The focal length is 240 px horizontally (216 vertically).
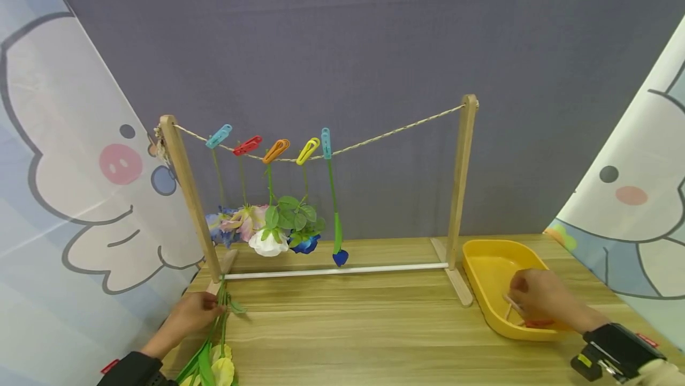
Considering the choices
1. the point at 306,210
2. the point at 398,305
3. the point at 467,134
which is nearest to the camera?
the point at 467,134

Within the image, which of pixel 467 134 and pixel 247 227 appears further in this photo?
pixel 247 227

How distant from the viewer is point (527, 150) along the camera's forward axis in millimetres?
543

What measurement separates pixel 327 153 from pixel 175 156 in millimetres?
255

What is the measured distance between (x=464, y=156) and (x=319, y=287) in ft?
1.492

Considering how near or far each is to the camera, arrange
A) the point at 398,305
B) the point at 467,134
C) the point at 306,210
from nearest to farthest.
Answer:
1. the point at 467,134
2. the point at 306,210
3. the point at 398,305

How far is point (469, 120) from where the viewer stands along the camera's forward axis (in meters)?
0.375

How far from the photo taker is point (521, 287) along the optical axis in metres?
0.489

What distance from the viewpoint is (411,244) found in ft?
2.297

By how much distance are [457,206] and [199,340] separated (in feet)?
1.965

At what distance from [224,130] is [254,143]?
0.048m

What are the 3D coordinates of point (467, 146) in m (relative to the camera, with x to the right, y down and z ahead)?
(0.205, -0.086, 0.401)

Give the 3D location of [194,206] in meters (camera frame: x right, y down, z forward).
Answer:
(-0.292, 0.030, 0.470)

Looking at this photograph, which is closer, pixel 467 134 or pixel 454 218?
pixel 467 134

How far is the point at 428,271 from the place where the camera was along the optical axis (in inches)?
23.82

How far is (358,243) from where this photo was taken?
707 mm

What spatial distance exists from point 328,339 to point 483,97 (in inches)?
24.33

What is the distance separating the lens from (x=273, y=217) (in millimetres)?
458

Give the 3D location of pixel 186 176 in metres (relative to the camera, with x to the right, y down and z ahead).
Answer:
(-0.286, -0.034, 0.435)

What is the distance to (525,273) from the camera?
474 millimetres

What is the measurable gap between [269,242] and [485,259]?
501mm

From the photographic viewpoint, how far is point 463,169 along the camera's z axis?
42.9 centimetres

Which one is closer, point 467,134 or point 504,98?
point 467,134
